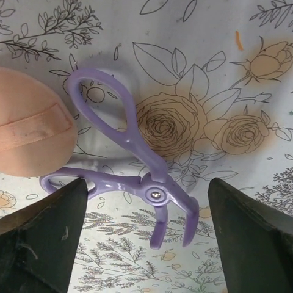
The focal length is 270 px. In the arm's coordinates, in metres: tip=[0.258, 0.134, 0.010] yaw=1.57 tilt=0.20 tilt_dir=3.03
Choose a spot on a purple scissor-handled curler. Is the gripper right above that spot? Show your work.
Purple scissor-handled curler: pixel (156, 174)
Going straight down, the gripper lands at: (147, 182)
Error right in the image: about 0.005 m
Error up in the image: about 0.017 m
Image right, in the arm's axes = (cos(yaw), sin(yaw)) = (cos(1.57), sin(1.57)) = (0.001, 1.000)
Image up, in the arm's axes = (-sin(yaw), cos(yaw)) = (-1.000, 0.001)
Move = error right * image right + error up * image up = 0.005 * (0.001, 1.000) + 0.017 * (-1.000, 0.001) = (-0.017, 0.005) m
Target = tip + move = (0.258, 0.134) + (-0.017, 0.005) = (0.241, 0.139) m
Distance to move = sqrt((-0.017)^2 + 0.005^2) = 0.018 m
Lined up (within 0.02 m)? 0.018 < 0.02, so yes
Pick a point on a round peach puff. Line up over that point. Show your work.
Round peach puff: pixel (6, 128)
Going straight down, the gripper lands at: (147, 182)
Error right in the image: about -0.062 m
Error up in the image: about 0.042 m
Image right, in the arm's axes = (cos(yaw), sin(yaw)) = (cos(1.57), sin(1.57)) = (0.001, 1.000)
Image up, in the arm's axes = (-sin(yaw), cos(yaw)) = (-1.000, 0.001)
Move = error right * image right + error up * image up = -0.062 * (0.001, 1.000) + 0.042 * (-1.000, 0.001) = (-0.042, -0.062) m
Target = tip + move = (0.258, 0.134) + (-0.042, -0.062) = (0.216, 0.072) m
Distance to move = sqrt((-0.042)^2 + (-0.062)^2) = 0.075 m
Already lined up (within 0.02 m)? 0.075 >= 0.02, so no
